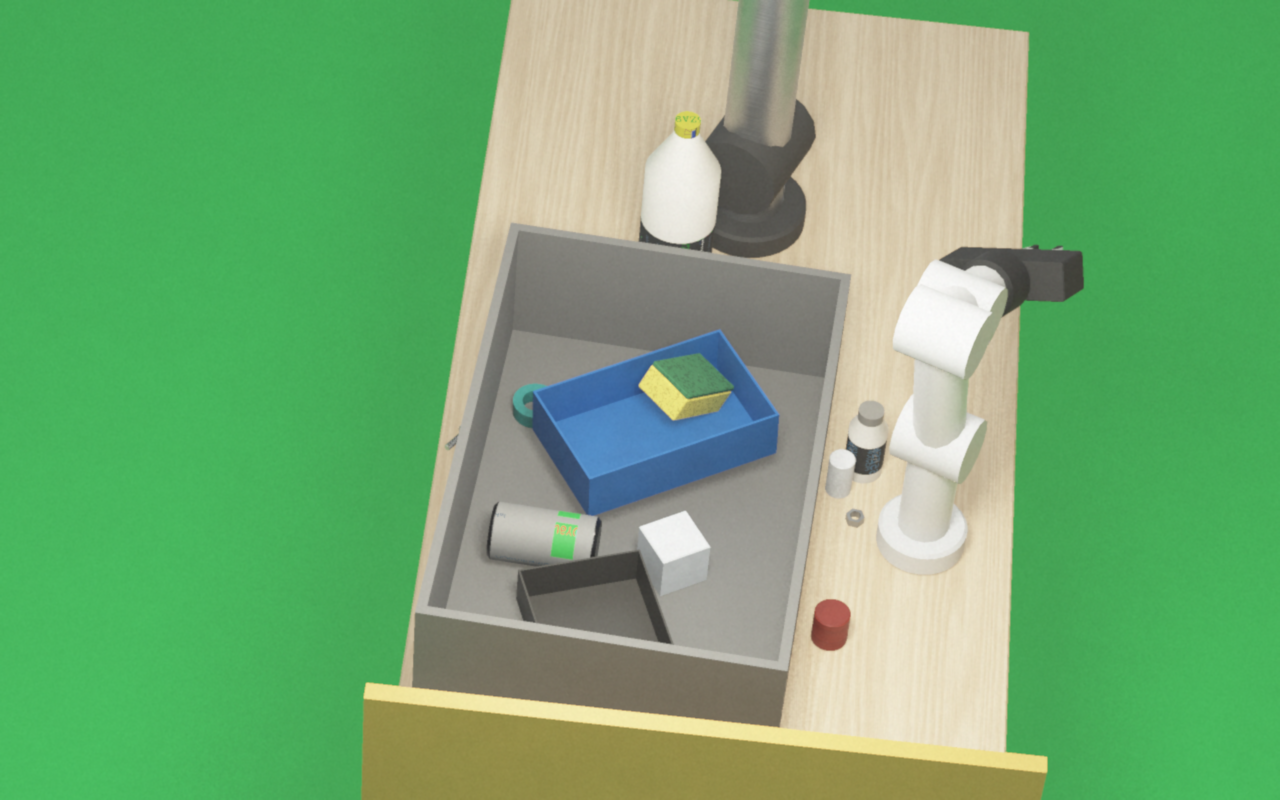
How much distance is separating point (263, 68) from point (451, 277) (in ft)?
1.725

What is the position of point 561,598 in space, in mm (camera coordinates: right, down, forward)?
(-88, 222, 4549)

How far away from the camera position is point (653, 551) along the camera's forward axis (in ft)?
14.888

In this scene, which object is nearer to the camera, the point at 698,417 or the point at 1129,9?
the point at 698,417

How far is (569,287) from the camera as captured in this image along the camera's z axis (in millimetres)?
4763

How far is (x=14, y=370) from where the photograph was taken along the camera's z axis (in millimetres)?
5774

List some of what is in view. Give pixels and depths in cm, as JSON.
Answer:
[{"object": "cube", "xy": [674, 553], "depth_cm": 453.0}, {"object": "cylinder", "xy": [840, 474], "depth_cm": 465.3}]

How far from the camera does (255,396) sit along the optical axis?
5770 millimetres

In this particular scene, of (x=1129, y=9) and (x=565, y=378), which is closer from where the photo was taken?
(x=565, y=378)

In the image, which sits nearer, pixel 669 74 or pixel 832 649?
pixel 832 649

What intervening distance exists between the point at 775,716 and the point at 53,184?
2078 millimetres

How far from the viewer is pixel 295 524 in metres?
5.612

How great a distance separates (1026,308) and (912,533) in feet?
4.743

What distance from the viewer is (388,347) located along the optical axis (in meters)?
5.852

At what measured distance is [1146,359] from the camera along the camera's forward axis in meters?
5.933

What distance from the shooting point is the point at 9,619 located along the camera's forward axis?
215.18 inches

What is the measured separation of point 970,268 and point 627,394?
18.00 inches

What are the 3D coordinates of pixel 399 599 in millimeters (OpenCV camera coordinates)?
(-328, 272, 5533)
